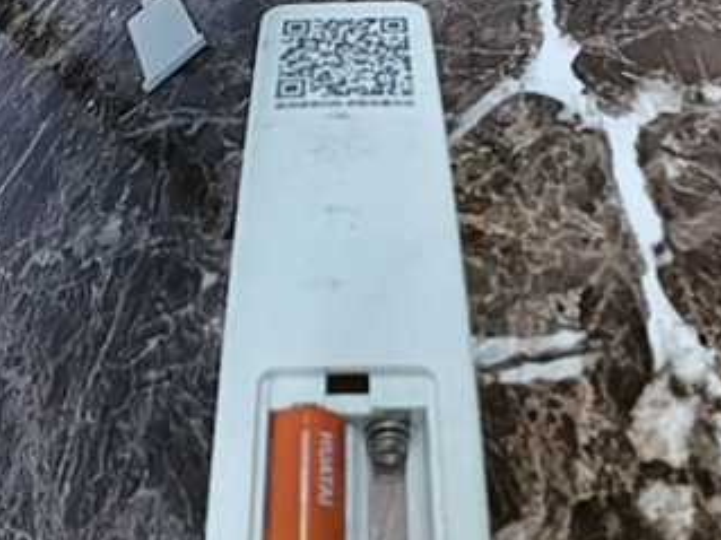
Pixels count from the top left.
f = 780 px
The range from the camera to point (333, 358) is 4.1 inches.
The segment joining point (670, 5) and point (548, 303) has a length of 3.0 inches.
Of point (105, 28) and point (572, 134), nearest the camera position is point (572, 134).
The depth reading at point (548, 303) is 5.3 inches.
